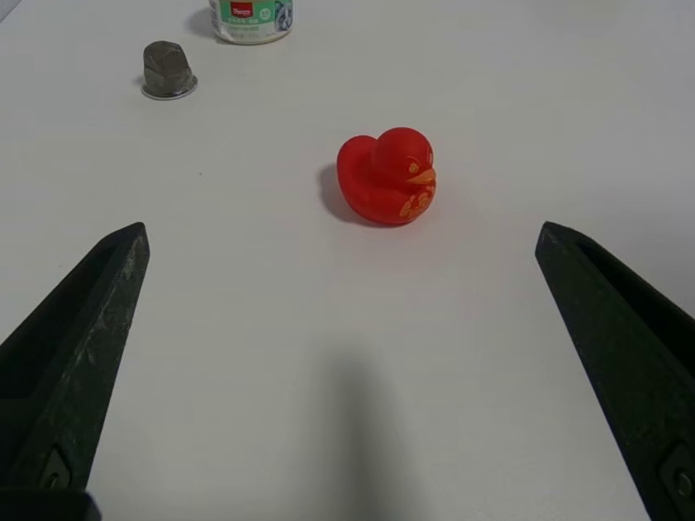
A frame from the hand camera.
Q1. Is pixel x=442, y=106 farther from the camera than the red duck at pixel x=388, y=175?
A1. Yes

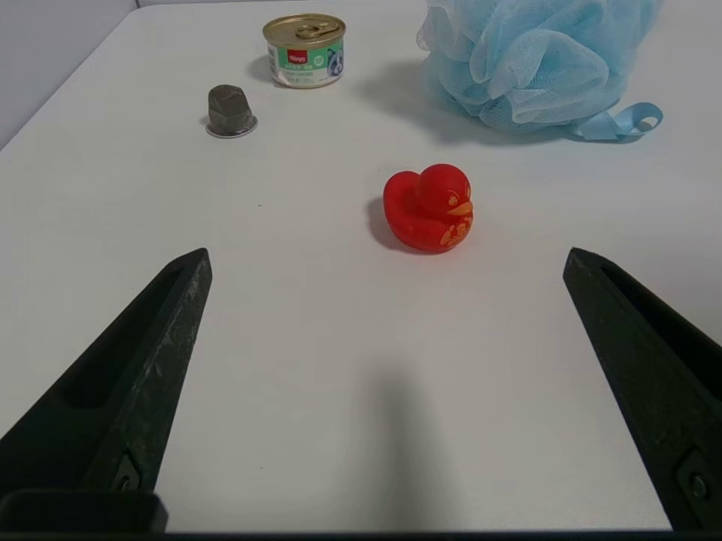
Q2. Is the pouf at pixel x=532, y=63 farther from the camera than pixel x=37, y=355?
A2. Yes

